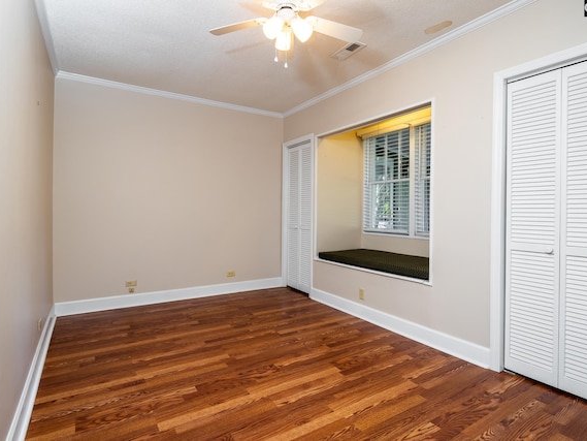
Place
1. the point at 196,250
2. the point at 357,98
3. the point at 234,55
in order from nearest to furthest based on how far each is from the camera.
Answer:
1. the point at 234,55
2. the point at 357,98
3. the point at 196,250

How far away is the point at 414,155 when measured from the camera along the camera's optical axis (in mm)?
4212

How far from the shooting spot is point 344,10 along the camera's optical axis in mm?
2497

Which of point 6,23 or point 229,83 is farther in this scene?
point 229,83

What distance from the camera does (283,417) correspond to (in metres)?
1.92

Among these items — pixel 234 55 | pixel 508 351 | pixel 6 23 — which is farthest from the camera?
pixel 234 55

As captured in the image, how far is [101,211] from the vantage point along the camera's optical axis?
12.6 ft

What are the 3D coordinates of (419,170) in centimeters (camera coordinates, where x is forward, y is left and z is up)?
(419, -162, 64)

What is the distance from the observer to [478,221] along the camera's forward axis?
2.65 meters

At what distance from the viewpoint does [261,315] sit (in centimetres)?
376

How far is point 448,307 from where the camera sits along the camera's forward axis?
2857 mm

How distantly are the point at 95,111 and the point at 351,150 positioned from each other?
337 centimetres

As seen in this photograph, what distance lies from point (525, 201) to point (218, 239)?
3.60 meters

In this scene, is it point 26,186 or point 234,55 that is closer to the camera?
point 26,186

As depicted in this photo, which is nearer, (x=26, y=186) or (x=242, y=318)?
(x=26, y=186)

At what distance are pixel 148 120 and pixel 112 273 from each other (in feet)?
6.47

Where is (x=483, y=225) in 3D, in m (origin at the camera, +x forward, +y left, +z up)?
(2.61, -1.51, -0.04)

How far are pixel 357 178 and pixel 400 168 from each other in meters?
0.67

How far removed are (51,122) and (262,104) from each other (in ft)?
8.46

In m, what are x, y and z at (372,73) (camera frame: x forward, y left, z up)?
(3.54, -0.86, 1.60)

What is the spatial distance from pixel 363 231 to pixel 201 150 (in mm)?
2651

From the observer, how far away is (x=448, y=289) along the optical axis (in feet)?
9.38

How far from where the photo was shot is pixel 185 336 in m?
3.12
